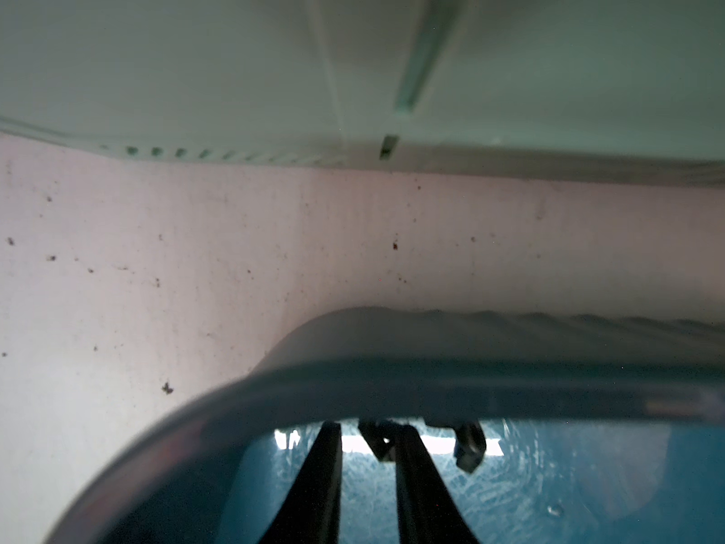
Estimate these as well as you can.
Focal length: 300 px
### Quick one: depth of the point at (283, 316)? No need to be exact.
4 inches

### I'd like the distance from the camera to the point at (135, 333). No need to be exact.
4 inches

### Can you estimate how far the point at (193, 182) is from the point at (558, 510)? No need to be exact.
6 inches

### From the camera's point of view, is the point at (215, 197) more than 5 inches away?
no

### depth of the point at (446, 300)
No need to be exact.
4 inches

